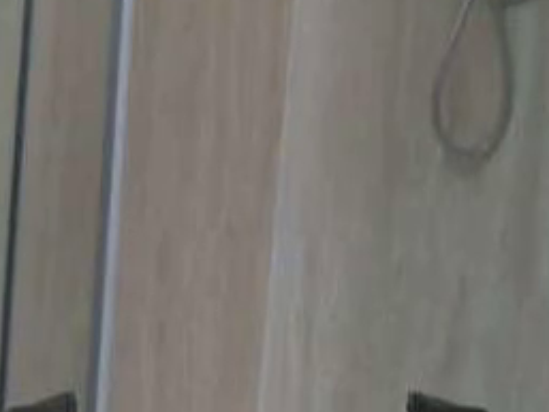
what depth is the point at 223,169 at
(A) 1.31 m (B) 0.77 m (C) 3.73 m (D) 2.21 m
A
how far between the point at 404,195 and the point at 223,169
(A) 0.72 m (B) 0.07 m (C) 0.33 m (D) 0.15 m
C
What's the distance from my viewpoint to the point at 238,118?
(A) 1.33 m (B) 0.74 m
A
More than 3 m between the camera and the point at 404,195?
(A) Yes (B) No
B
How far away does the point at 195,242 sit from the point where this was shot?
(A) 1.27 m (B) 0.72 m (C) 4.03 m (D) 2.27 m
A
